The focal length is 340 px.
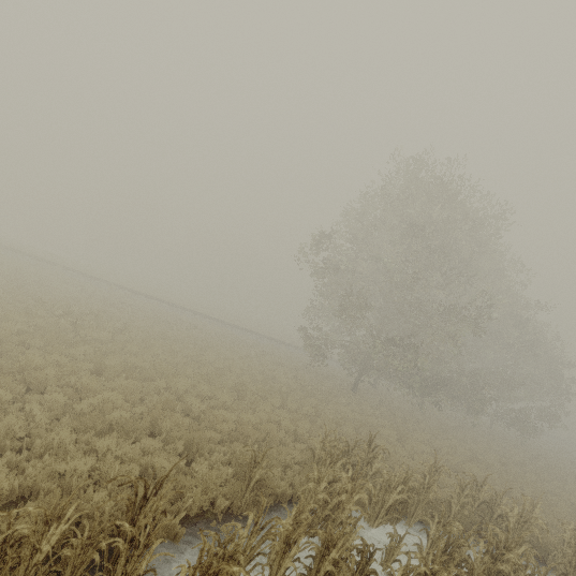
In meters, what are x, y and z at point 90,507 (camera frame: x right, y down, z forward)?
(-3.29, 3.70, 5.73)

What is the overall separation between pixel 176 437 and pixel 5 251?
1218 inches

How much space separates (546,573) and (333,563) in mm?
5672

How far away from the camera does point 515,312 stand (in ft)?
95.3

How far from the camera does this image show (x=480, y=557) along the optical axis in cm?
712

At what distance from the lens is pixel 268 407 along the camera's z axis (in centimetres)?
1359

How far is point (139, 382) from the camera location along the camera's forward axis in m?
12.4

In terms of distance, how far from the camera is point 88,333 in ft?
49.1

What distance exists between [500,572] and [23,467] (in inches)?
393

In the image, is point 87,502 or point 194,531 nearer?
point 87,502

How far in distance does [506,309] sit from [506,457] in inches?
456

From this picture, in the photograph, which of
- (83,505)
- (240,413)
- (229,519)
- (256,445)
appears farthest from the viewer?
(240,413)

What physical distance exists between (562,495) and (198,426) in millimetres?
20009

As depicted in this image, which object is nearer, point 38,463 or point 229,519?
point 38,463

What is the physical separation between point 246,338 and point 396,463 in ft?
75.8

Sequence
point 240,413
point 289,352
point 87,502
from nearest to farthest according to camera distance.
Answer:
point 87,502 → point 240,413 → point 289,352

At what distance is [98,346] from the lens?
13601mm

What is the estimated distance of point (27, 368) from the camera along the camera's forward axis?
981 centimetres

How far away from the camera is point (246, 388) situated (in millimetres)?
15246

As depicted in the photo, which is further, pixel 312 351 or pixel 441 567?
pixel 312 351
